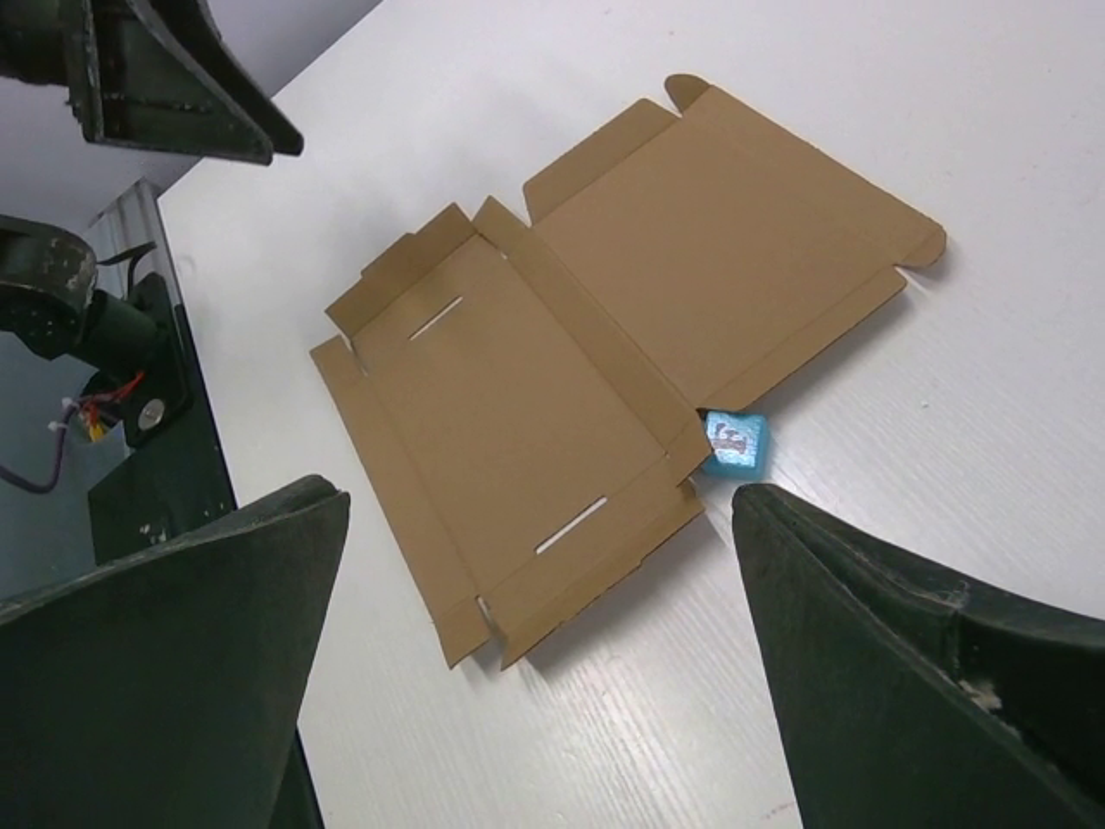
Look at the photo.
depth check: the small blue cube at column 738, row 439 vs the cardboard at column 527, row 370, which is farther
the cardboard

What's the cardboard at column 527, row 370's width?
approximately 34.9 centimeters

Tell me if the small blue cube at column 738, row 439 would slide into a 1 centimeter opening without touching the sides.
no

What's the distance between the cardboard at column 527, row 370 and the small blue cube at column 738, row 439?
approximately 15.0 centimeters

